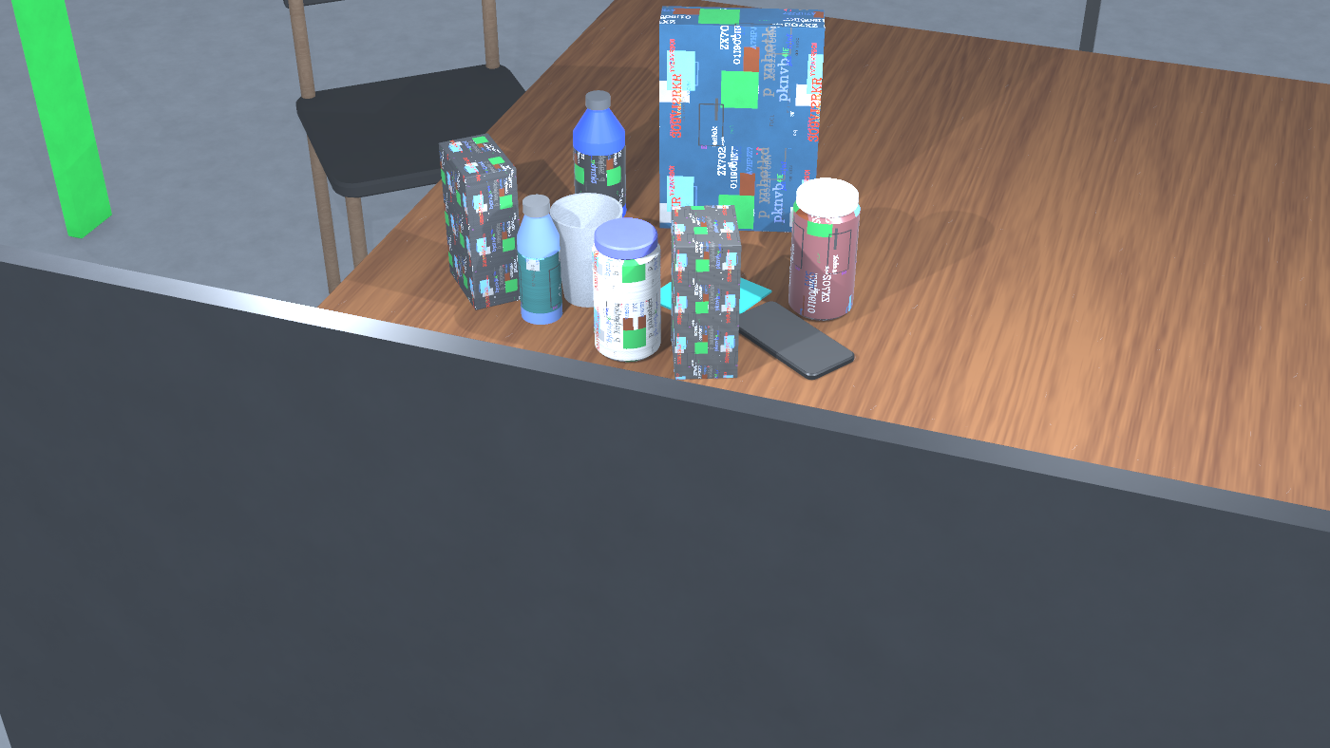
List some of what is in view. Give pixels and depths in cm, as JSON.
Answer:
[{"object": "box", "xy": [481, 219], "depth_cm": 183.7}, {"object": "jar", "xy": [824, 249], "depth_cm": 182.1}]

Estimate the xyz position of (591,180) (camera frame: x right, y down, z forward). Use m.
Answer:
(-0.091, -0.240, 2.030)

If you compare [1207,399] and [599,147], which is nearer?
[1207,399]

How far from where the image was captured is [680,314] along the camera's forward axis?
1.74 metres

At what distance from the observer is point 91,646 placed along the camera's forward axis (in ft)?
4.58

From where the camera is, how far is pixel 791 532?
106.1 centimetres

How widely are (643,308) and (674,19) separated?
37.2 cm

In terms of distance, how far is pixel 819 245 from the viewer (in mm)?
1819

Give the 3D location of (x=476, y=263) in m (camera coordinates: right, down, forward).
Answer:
(-0.215, -0.126, 1.866)

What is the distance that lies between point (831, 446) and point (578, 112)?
139.7 centimetres

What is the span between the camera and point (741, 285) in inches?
76.37

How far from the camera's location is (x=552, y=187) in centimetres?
214.4

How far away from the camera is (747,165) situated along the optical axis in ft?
6.55

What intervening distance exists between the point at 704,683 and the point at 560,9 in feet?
12.61

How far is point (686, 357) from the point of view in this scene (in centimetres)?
176.9

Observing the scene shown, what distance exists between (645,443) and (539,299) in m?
0.82

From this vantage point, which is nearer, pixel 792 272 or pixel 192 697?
pixel 192 697

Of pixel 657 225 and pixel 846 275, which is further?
pixel 657 225
